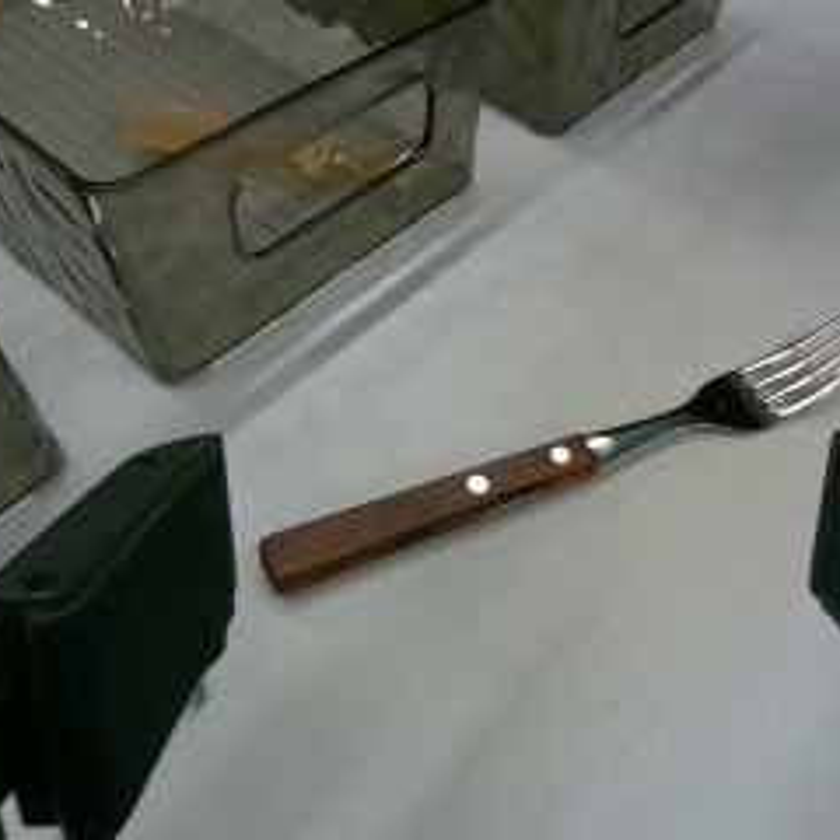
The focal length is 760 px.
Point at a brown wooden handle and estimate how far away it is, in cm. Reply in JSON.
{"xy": [334, 544], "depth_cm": 20.2}
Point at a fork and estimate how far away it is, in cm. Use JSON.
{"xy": [792, 376], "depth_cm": 25.9}
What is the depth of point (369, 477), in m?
0.226
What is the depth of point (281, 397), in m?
0.240
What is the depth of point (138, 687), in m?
0.074
